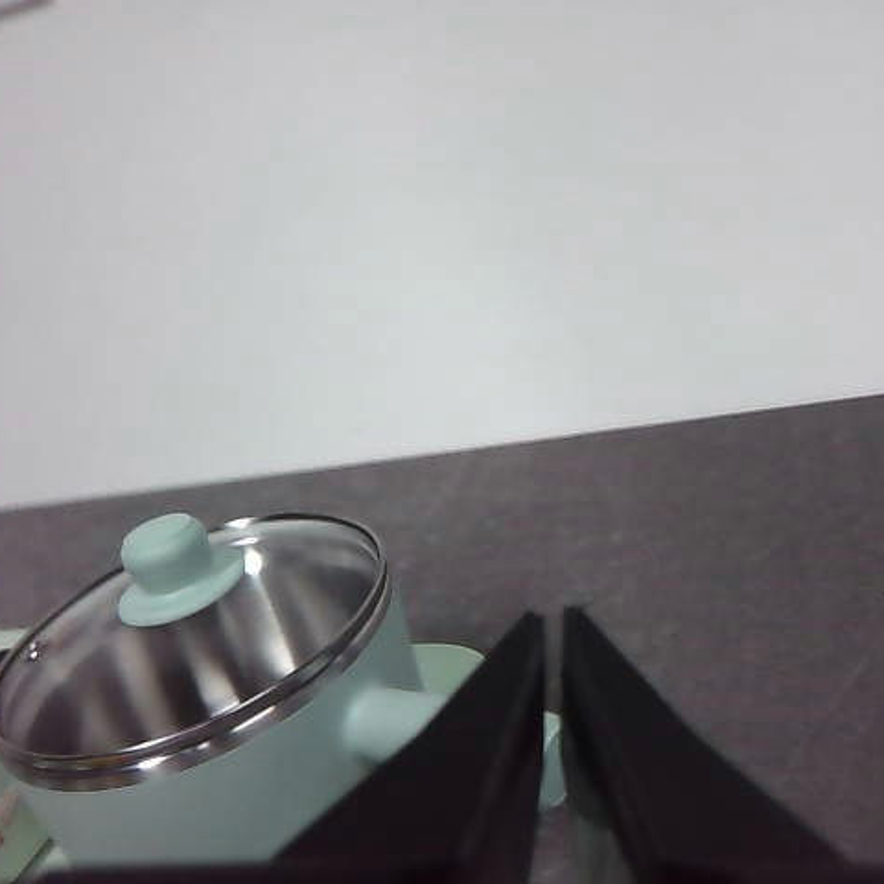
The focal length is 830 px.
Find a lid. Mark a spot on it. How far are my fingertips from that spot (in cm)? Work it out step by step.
Where the fingertips would meet: pixel (555, 638), depth: about 12.3 cm
Lid: pixel (199, 643), depth: about 34.7 cm
Forward = object depth - fingertip depth = 34.7 - 12.3 = 22.4 cm
Right of the fingertips: about -14.6 cm
Down from the fingertips: about 5.5 cm
Total distance = sqrt(forward^2 + right^2 + down^2) = sqrt(22.4^2 + (-14.6)^2 + 5.5^2) = 27.3 cm
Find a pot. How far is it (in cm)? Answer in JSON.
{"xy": [209, 728], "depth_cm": 27.5}
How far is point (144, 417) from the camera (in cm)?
89.5
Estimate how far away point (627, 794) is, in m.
0.075
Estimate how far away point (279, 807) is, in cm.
29.4
